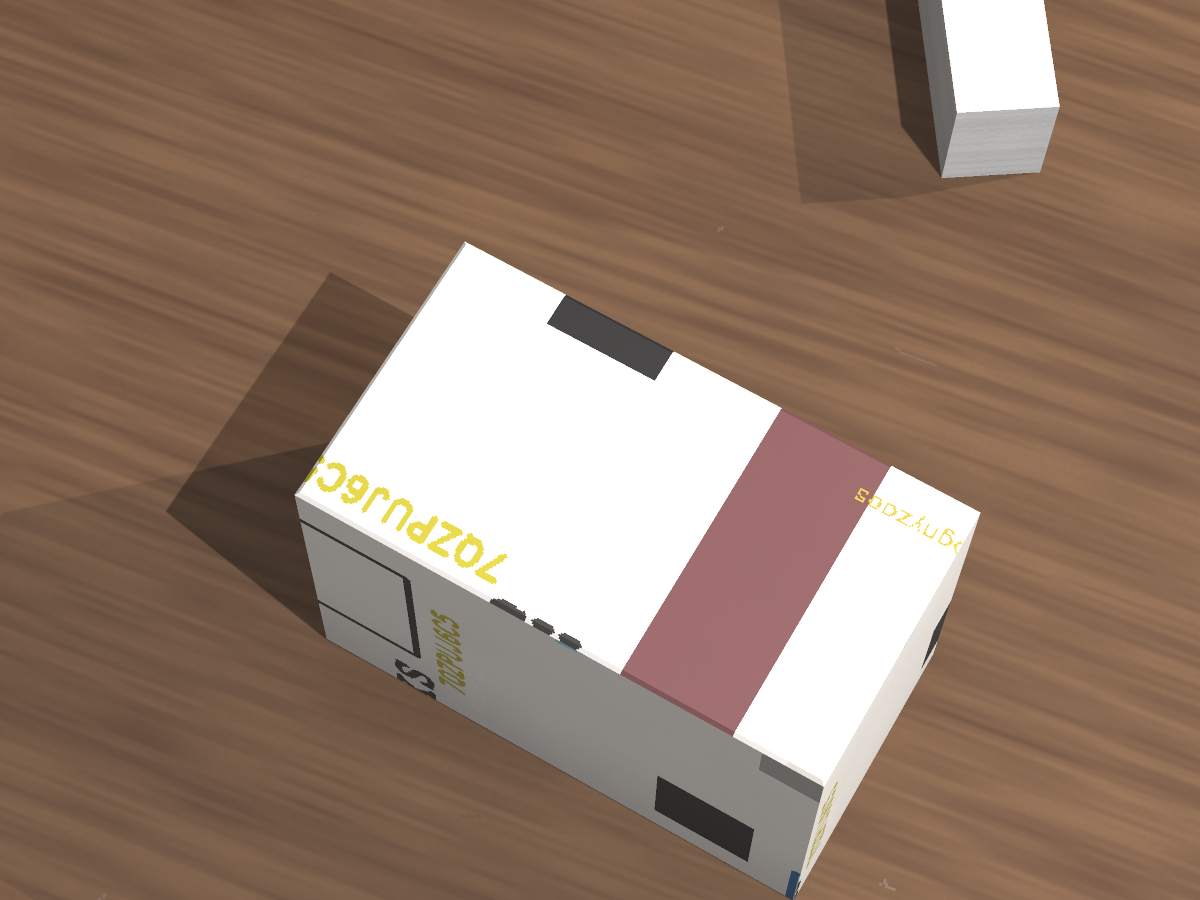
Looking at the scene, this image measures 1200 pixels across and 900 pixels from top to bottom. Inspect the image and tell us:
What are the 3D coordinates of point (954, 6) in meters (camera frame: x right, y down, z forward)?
(0.080, -0.100, 0.676)

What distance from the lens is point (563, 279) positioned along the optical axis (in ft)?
2.24

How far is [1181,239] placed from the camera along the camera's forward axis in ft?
2.26

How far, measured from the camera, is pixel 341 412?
0.67 metres

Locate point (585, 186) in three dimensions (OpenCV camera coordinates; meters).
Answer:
(-0.003, -0.061, 0.692)

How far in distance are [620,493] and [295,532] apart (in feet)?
0.37

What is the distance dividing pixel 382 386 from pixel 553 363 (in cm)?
3.3

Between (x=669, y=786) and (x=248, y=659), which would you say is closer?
(x=669, y=786)

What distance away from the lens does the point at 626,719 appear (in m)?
0.58

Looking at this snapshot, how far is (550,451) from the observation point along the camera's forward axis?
57.5 centimetres

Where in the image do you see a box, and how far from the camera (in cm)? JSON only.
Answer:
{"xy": [630, 565], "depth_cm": 56.6}

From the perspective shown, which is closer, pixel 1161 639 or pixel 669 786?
pixel 669 786

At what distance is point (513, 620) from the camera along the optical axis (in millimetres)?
565

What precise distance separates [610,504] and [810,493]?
38 millimetres

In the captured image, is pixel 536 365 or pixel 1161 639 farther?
pixel 1161 639

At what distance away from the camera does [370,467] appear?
1.881 ft

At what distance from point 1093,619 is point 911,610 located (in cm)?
10.1

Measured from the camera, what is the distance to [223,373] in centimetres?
67.2
